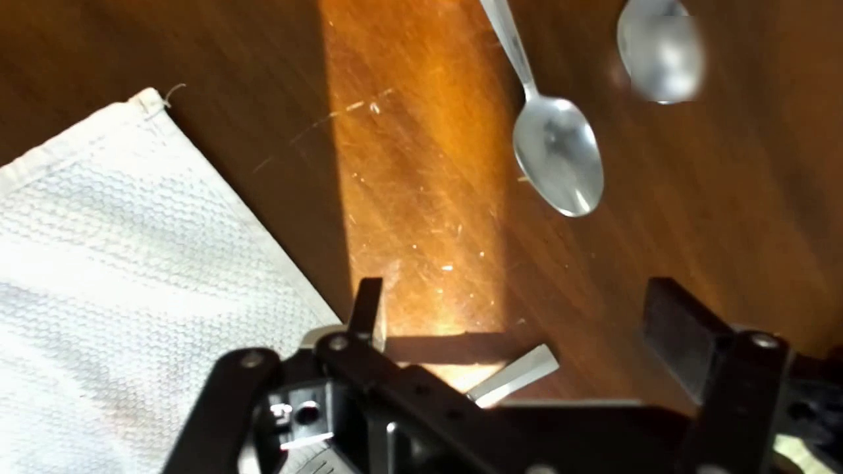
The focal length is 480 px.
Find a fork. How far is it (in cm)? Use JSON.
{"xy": [517, 375], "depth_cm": 26.6}
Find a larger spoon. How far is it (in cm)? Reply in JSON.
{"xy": [560, 155], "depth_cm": 21.3}
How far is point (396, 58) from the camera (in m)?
0.205
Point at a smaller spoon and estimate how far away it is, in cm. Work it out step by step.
Pixel: (660, 52)
Edges: (618, 52), (704, 52)
Size in pixels = 704 − 618 = 86 px
Physical size ≈ 3.3 cm
Depth = focal length × physical size ÷ size in pixels = 480 × 3.3 ÷ 86 = 18.4 cm
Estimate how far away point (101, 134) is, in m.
0.211
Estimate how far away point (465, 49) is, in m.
0.204
